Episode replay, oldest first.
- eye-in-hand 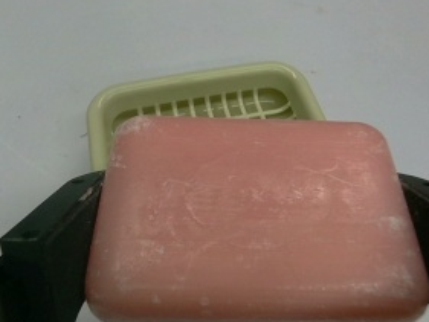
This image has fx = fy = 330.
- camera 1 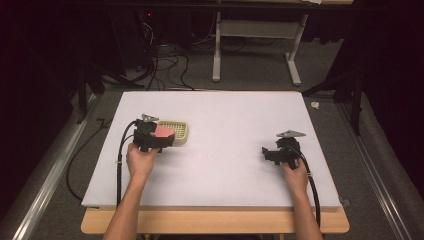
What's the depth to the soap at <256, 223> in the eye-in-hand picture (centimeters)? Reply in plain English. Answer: I'd estimate 7.2 centimetres.
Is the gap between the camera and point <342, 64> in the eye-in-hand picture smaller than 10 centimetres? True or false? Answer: false
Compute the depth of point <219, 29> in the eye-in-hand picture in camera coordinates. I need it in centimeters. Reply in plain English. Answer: It's 25.3 centimetres away.
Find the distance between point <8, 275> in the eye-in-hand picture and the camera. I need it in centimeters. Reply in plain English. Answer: That's 6.2 centimetres.
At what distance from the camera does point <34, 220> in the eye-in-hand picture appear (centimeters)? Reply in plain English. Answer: I'd estimate 6.7 centimetres.
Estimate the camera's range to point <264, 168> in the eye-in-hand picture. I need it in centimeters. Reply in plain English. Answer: Around 8.0 centimetres.
